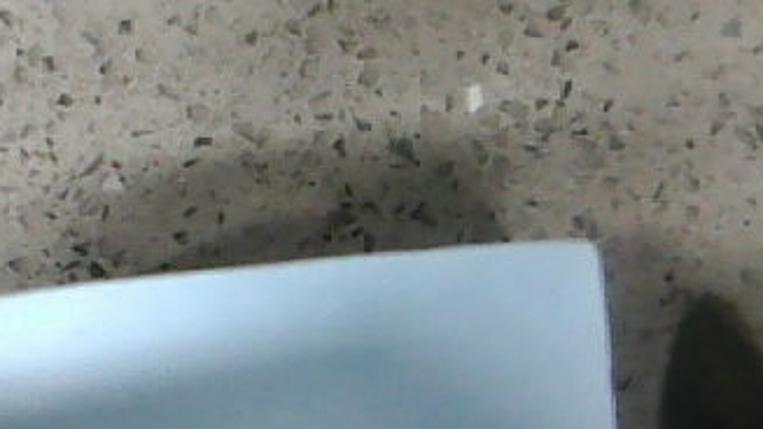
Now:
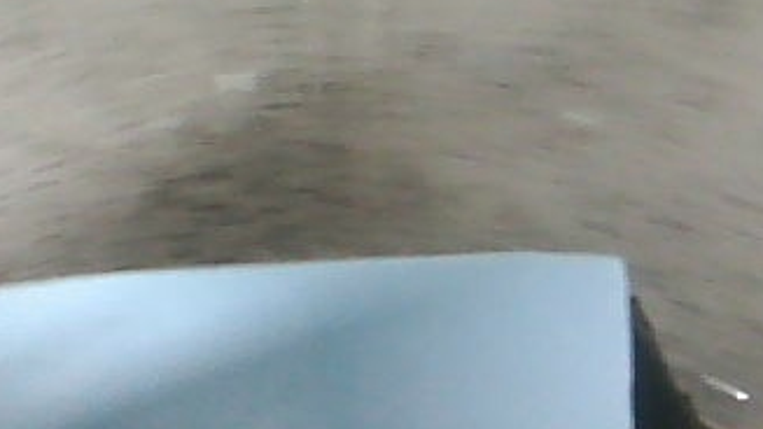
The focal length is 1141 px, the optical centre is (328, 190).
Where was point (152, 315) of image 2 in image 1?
moved
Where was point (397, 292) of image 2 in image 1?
moved
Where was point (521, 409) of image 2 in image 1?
moved
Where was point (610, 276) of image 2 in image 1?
moved
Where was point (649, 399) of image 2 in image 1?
on the gripper
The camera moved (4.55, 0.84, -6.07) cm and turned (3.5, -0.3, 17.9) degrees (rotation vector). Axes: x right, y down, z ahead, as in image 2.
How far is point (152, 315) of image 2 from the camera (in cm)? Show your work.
Same point in image 1: it moved, so can't triangulate
Depth by eye: about 9.6 cm
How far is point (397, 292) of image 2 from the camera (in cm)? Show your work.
Same point in image 1: it moved, so can't triangulate
Depth by eye: about 9.6 cm
